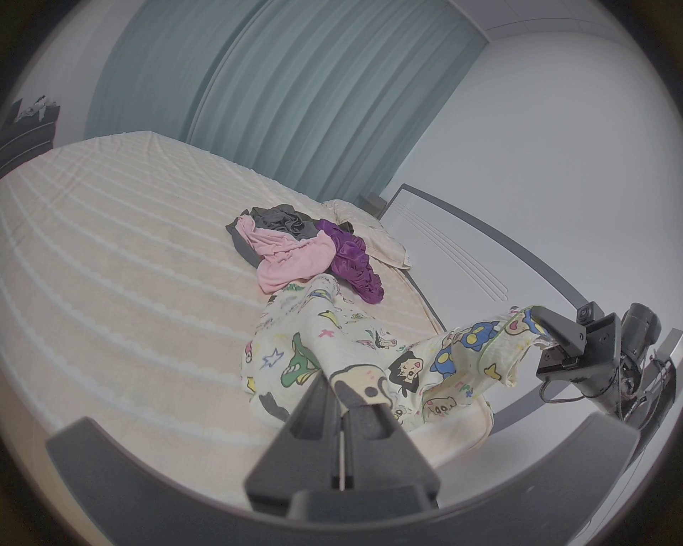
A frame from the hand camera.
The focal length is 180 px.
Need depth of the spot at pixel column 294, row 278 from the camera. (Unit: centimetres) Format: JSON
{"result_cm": 41.9}
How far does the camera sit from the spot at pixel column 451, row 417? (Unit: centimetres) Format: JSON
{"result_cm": 34.9}
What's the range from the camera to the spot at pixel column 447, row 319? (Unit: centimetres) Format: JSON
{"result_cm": 67.9}
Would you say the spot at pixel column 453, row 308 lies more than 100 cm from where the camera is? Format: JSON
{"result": false}
